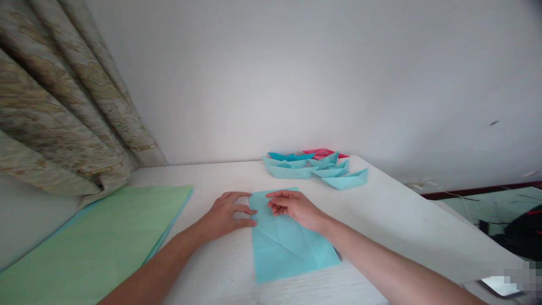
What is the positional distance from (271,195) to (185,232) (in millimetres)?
191

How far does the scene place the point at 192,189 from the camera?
0.392 metres

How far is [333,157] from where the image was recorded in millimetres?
512

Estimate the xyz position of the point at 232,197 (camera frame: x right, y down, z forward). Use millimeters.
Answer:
(-84, 158, 318)

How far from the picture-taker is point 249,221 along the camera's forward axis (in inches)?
11.32

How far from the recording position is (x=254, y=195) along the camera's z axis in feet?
1.230

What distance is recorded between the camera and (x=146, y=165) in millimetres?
479

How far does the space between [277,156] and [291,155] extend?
0.213 feet

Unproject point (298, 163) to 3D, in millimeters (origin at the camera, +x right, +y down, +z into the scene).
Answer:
(116, 76, 489)

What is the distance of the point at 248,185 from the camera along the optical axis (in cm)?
41.6

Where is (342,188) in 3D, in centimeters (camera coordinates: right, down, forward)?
(22.9, 16.0, 39.9)

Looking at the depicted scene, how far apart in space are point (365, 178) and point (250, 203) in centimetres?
38.2

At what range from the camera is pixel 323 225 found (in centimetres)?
24.1

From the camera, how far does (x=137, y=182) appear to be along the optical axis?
0.436m

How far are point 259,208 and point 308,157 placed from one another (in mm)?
316

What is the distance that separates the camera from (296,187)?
1.322 feet
